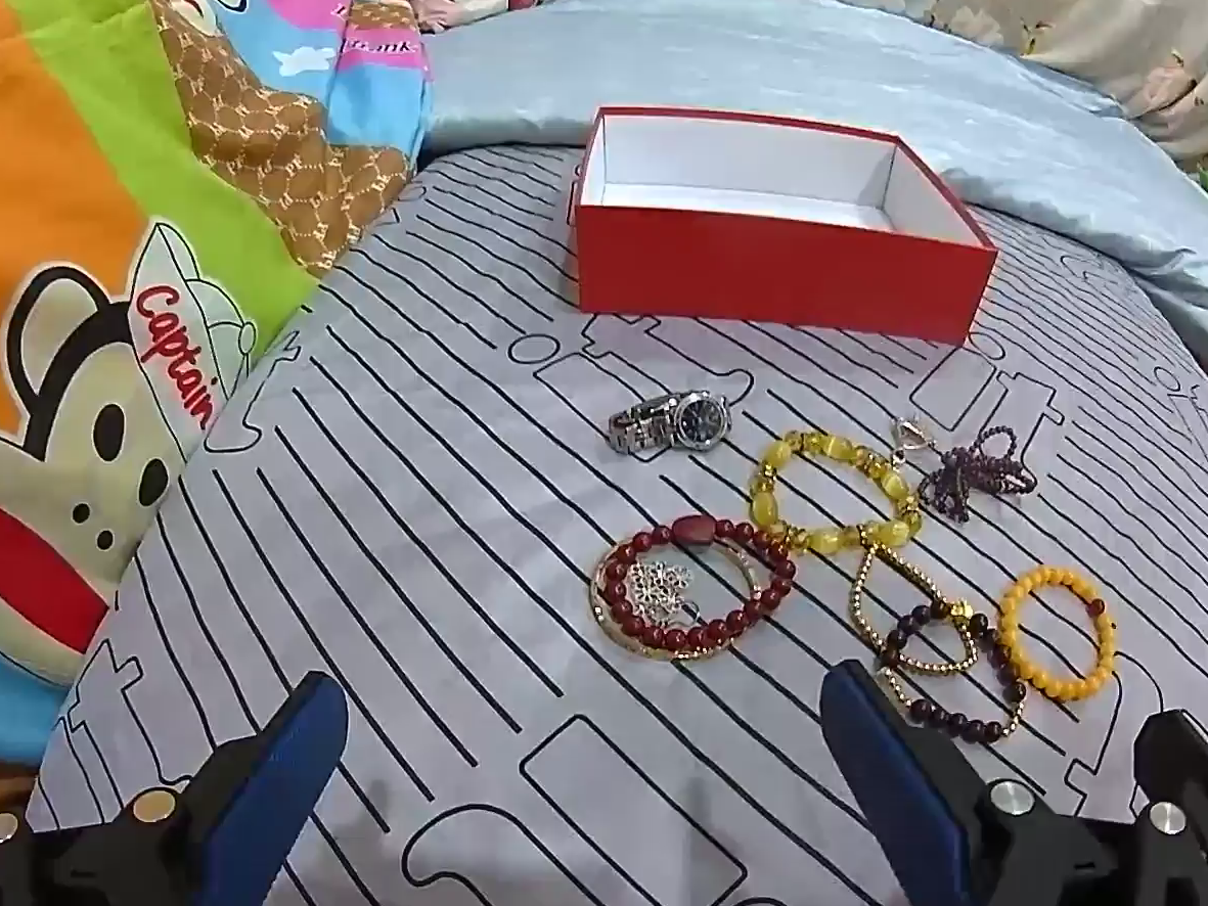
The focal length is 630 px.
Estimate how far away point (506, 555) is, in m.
0.241
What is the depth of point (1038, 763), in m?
0.170
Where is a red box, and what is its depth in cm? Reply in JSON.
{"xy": [700, 213], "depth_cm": 27.7}
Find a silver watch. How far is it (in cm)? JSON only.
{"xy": [694, 421], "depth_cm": 26.8}
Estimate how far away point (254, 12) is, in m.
0.412
